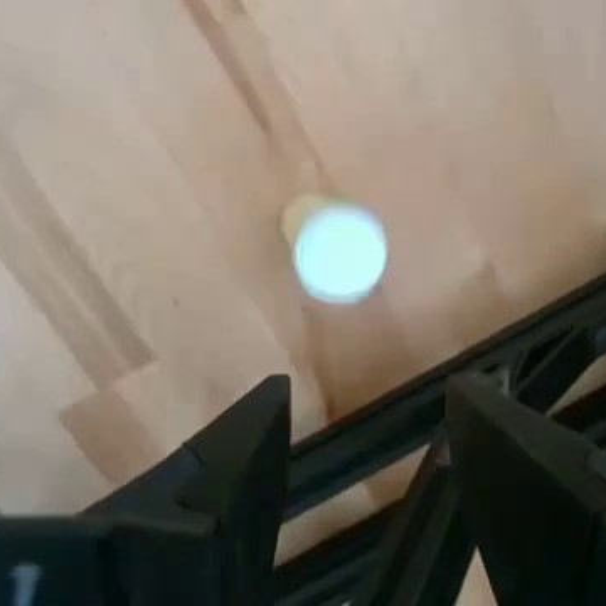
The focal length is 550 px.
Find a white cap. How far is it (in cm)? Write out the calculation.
Pixel: (340, 243)
Endpoints: (293, 254), (386, 254)
Size in pixels = 386 - 293 = 93 px
Real size: about 2.6 cm
Depth = focal length * real size / size in pixels = 550 * 2.6 / 93 = 15.4 cm
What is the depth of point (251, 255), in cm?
20.9
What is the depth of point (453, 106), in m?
0.207
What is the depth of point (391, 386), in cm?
23.6
